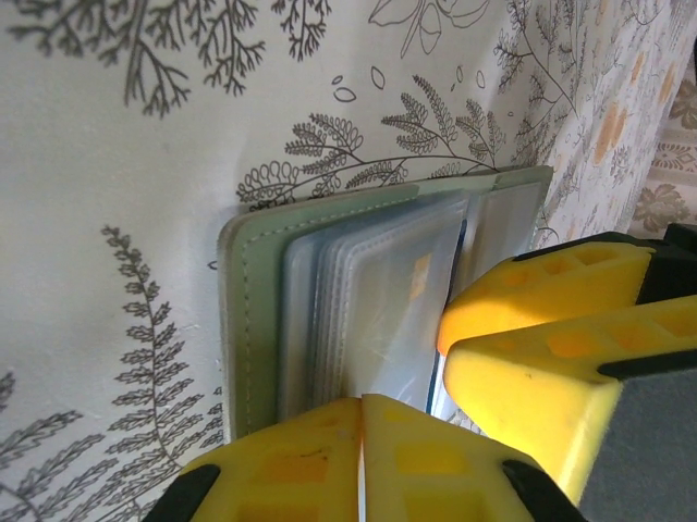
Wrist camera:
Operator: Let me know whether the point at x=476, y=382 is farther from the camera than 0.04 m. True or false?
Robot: True
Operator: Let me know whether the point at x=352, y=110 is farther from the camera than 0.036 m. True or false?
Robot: True
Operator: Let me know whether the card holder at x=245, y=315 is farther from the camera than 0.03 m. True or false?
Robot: True
